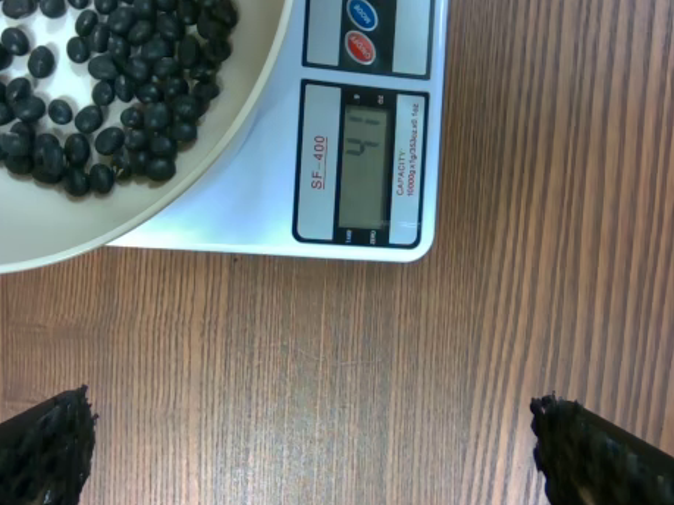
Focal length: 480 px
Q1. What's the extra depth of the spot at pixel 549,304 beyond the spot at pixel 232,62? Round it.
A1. Approximately 0.05 m

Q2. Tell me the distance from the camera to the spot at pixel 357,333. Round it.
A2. Approximately 0.22 m

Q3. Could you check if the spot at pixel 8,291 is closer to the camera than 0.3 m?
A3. Yes

